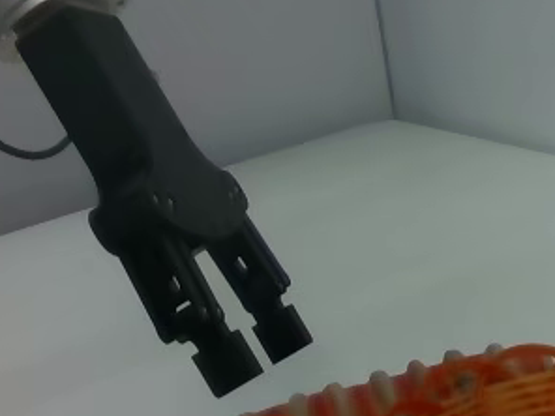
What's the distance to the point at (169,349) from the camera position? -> 0.638 m
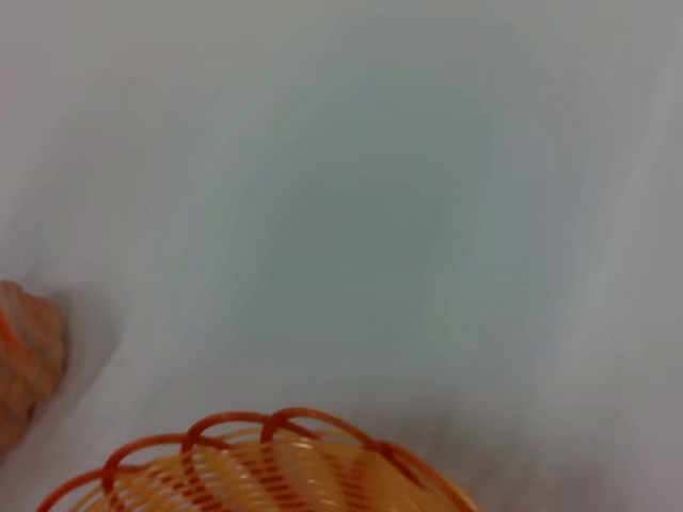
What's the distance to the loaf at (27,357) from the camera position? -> 0.283 m
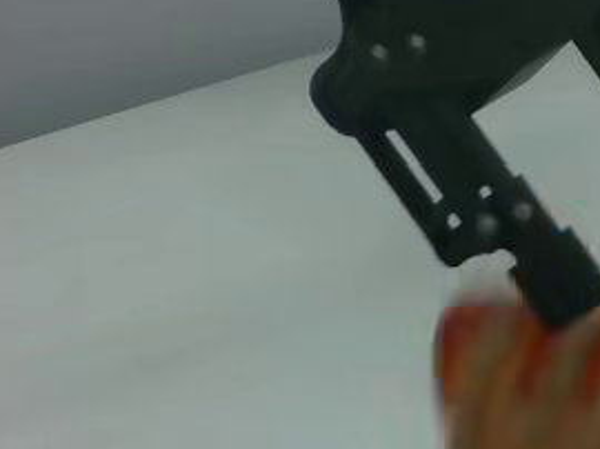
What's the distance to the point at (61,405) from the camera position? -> 0.546 m
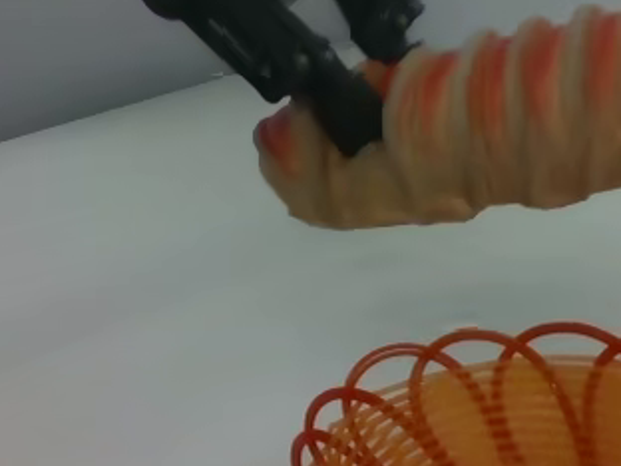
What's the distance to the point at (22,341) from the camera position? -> 0.599 m
